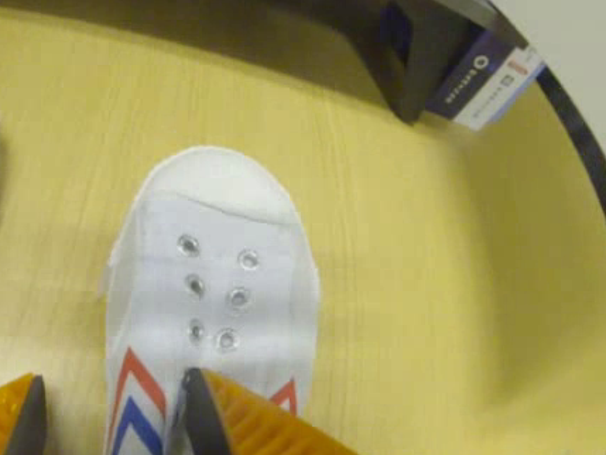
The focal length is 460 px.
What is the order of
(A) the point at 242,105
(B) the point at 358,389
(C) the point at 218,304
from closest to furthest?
1. (C) the point at 218,304
2. (B) the point at 358,389
3. (A) the point at 242,105

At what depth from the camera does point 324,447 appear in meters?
0.109

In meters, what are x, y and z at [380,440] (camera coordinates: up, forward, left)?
(-0.113, 0.199, -0.048)

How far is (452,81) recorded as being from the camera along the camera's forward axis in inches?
13.74

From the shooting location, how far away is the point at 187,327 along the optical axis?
0.465 feet

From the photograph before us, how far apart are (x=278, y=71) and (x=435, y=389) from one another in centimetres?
24.6

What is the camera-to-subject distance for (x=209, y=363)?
14.4 centimetres

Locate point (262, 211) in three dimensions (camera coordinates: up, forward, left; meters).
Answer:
(0.007, 0.182, 0.016)

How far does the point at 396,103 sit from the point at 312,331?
23.7cm

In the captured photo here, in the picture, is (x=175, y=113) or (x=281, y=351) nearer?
(x=281, y=351)

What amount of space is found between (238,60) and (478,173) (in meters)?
0.219

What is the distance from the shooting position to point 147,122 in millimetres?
220

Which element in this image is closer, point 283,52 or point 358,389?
point 358,389

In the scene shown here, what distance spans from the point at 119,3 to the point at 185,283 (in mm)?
249

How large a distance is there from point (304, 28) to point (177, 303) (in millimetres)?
308

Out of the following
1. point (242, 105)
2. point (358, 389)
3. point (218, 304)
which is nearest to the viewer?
point (218, 304)

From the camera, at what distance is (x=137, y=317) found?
0.429ft

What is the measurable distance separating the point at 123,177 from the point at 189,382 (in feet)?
0.378

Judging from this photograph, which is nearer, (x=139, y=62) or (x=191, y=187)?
(x=191, y=187)

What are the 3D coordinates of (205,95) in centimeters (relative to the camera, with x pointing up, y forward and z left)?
(8.8, 25.2, 5.4)

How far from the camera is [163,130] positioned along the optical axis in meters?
0.222

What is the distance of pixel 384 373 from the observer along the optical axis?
0.714 feet

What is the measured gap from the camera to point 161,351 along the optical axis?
0.431ft
